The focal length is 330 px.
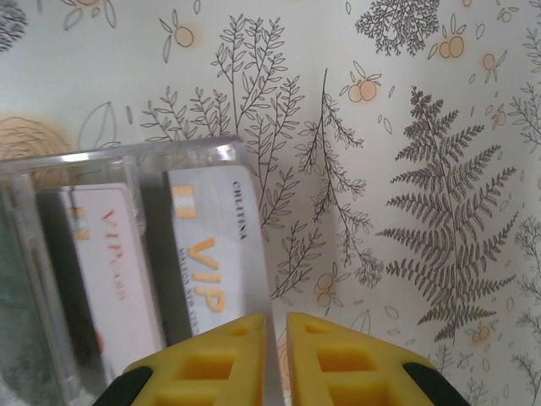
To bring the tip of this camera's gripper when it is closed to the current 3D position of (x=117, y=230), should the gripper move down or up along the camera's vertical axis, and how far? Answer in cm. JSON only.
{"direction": "up", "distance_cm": 2.7}

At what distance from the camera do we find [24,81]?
0.134m

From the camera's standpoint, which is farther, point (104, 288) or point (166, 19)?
point (166, 19)

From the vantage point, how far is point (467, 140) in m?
0.193

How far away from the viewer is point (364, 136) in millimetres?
176

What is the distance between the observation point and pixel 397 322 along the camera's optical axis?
0.200 m

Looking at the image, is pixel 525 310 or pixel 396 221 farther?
pixel 525 310

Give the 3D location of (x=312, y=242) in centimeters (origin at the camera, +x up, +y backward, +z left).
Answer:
(-2.1, -17.7, -2.1)

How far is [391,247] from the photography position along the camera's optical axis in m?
0.191

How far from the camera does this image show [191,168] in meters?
0.103

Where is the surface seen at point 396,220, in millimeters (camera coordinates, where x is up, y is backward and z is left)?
(-10, -189, -71)

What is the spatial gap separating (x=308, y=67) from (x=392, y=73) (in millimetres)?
48

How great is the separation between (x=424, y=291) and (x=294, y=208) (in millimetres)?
101

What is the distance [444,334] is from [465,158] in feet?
0.369

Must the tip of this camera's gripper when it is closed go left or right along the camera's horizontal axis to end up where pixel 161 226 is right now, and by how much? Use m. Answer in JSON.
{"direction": "left", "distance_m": 0.040}

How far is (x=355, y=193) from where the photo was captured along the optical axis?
18.0 cm

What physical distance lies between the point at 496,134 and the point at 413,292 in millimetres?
108

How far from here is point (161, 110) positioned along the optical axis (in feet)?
0.490

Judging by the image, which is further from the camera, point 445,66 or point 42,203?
point 445,66

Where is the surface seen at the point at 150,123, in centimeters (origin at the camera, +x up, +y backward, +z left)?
(3.6, -14.9, 5.5)

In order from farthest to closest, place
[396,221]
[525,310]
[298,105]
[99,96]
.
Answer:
[525,310]
[396,221]
[298,105]
[99,96]

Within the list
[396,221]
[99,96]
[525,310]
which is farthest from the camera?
[525,310]

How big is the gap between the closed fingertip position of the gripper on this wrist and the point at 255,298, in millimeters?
12

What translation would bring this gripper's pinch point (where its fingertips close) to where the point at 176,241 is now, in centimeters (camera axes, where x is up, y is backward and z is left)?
(2.2, -1.8, 3.4)

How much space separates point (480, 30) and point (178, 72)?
0.169 m

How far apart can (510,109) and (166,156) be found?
0.204 m

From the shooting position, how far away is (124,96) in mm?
145
